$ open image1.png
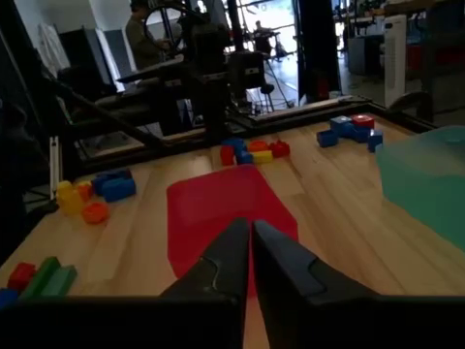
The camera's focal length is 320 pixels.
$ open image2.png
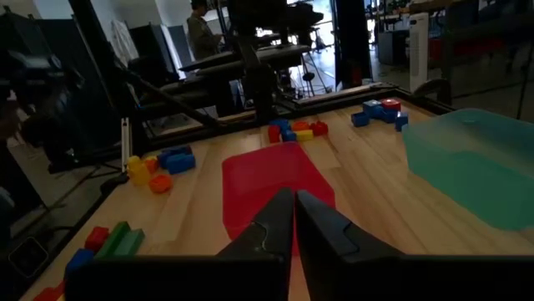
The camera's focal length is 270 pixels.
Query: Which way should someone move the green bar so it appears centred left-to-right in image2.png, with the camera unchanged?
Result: right
